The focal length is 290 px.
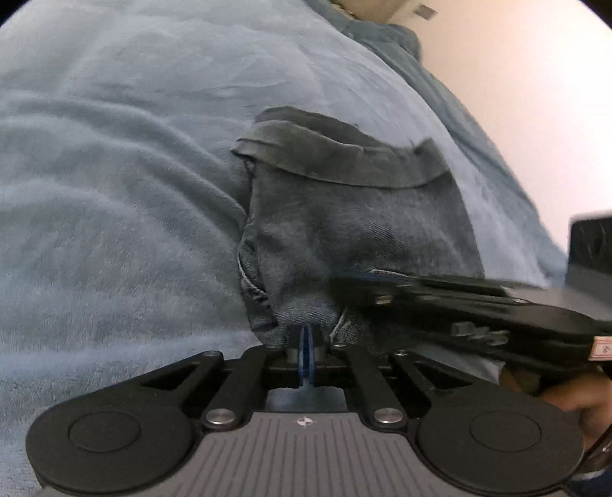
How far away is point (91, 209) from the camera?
12.8 cm

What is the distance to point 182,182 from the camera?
0.531 ft

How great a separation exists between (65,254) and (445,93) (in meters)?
1.267

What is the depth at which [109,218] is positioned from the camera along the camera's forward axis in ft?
0.433

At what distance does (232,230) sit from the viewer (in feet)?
0.554

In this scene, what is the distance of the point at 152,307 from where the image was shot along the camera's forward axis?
4.92 inches

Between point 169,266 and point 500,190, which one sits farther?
point 500,190

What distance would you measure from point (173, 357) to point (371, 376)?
91 millimetres

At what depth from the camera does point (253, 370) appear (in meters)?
0.086

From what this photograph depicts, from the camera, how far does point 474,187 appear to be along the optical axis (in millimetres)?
409

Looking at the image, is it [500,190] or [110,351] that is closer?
[110,351]

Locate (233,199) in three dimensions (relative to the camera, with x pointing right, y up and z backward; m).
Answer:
(-0.048, 0.042, -0.176)

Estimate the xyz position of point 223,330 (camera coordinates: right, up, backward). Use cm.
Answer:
(-4.3, -3.3, -13.9)

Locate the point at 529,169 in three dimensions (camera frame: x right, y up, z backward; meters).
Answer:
(0.855, 0.369, -0.812)

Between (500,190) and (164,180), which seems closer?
(164,180)

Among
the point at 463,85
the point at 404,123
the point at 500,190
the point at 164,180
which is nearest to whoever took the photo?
the point at 164,180

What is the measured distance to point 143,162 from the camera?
0.156m

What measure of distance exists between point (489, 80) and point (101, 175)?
1.436m

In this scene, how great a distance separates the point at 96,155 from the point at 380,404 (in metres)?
0.206

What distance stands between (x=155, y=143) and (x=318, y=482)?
209mm

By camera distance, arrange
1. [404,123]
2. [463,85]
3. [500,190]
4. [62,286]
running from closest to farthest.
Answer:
[62,286]
[404,123]
[500,190]
[463,85]

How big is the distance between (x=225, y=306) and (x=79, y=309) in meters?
0.078

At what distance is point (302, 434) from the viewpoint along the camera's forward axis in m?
0.057
